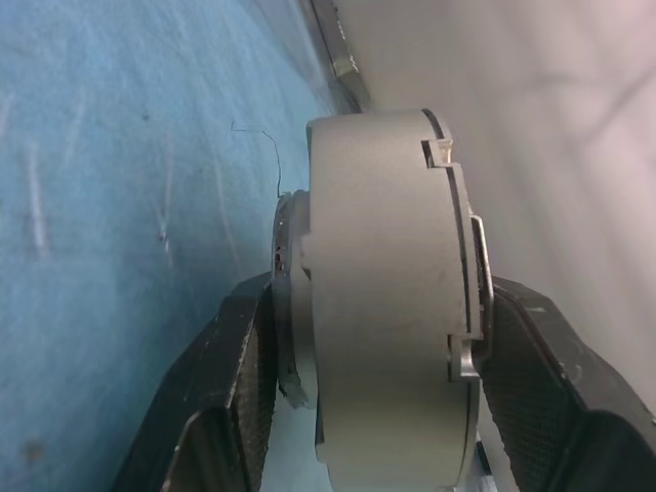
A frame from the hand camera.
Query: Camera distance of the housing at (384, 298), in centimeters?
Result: 7.2cm.
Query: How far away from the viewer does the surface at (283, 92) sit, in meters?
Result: 0.297m.
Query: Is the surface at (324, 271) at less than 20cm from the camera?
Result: Yes.
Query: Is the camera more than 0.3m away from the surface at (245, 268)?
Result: No.
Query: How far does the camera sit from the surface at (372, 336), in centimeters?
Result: 7.2cm.
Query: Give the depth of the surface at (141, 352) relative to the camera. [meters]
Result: 0.083m.
